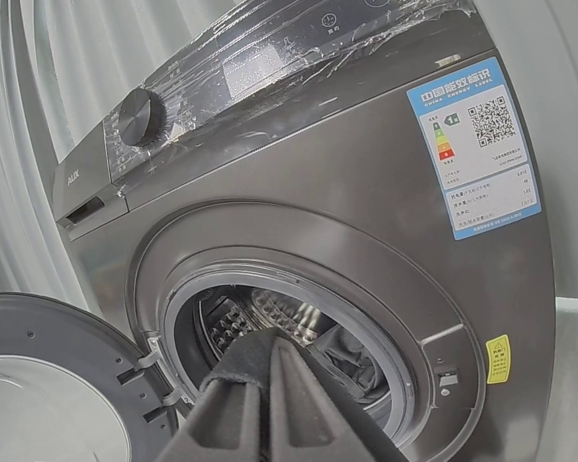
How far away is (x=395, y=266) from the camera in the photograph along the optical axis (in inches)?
8.82

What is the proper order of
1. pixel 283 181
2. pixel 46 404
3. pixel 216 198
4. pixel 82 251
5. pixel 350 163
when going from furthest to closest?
1. pixel 82 251
2. pixel 46 404
3. pixel 216 198
4. pixel 283 181
5. pixel 350 163

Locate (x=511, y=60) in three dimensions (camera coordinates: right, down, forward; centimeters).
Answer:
(15.0, -10.5, 14.1)

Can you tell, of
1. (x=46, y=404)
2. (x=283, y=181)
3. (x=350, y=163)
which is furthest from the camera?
(x=46, y=404)

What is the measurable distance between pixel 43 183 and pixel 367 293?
63.56 inches

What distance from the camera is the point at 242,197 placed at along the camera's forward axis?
0.246 metres

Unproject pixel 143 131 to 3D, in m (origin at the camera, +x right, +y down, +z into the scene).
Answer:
(-0.138, -0.093, 0.238)

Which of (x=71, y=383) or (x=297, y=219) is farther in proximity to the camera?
(x=71, y=383)

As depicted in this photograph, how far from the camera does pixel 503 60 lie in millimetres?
142

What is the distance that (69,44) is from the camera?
907mm

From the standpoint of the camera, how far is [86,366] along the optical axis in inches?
13.00

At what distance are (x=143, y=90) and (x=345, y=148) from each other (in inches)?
7.89

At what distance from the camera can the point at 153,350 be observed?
1.341 feet

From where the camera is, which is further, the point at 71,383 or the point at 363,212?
the point at 71,383

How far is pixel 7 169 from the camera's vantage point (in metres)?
1.239

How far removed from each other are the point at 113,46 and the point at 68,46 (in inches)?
14.56

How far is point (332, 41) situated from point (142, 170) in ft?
0.737

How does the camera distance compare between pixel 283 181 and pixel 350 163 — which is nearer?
pixel 350 163

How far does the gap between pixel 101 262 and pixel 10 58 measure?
1757mm

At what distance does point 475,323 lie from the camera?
212mm

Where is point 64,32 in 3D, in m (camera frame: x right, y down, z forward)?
(-1.061, -0.918, 0.892)

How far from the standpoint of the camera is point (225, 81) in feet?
0.683

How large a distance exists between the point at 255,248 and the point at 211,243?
53mm
